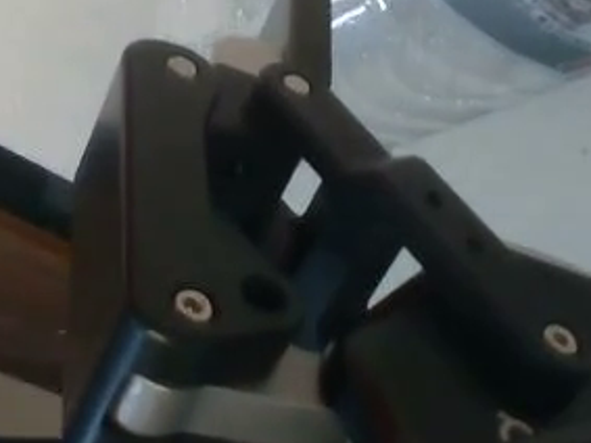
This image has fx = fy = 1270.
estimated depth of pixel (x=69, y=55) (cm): 44.5
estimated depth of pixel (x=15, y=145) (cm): 53.3
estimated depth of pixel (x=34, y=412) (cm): 147.1
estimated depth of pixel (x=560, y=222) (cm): 47.6
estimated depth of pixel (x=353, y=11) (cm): 26.8
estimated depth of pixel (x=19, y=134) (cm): 52.3
